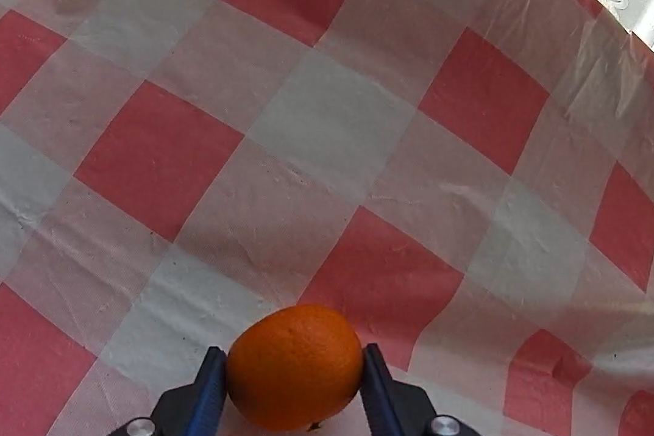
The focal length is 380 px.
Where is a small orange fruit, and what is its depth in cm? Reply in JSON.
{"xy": [294, 368], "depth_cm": 10.0}
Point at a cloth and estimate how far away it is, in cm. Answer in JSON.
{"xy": [118, 117], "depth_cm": 14.3}
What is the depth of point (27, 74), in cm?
13.2
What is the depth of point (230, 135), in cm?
14.9
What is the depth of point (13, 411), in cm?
10.2
